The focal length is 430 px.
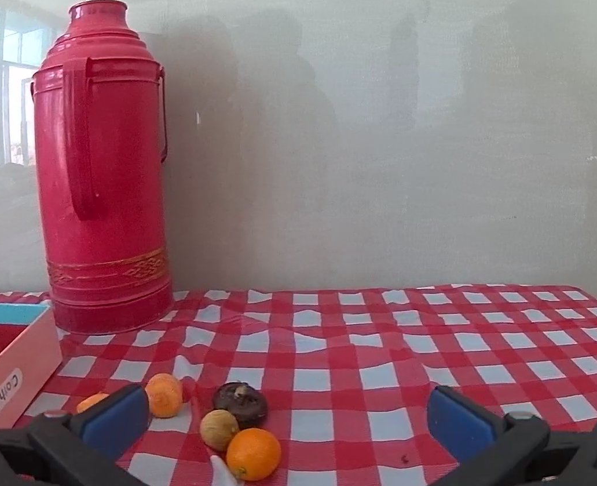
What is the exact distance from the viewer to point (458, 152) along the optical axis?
541 mm

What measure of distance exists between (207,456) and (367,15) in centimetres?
52.1

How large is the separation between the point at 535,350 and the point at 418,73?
365 millimetres

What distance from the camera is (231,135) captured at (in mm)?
532

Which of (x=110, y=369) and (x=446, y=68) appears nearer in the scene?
(x=110, y=369)

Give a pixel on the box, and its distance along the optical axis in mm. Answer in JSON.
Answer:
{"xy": [9, 381], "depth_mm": 257}

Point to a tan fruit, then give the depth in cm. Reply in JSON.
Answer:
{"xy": [219, 428], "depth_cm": 25.1}

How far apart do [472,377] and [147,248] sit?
13.63 inches

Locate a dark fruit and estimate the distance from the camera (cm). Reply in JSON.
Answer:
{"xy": [241, 403], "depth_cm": 27.9}

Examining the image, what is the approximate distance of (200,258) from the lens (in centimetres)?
56.3

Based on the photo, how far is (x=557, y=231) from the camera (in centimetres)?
56.6

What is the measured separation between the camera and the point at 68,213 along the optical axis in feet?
1.28

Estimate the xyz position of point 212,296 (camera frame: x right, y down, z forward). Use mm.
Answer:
(-106, 65, 524)

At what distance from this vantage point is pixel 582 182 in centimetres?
55.0

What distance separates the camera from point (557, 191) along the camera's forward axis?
0.55 m

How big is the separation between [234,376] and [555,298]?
1.449 feet

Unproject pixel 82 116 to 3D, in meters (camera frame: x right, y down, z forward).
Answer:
(-0.196, -0.120, 0.349)

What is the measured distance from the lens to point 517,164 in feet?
1.79

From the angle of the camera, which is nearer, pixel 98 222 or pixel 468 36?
pixel 98 222
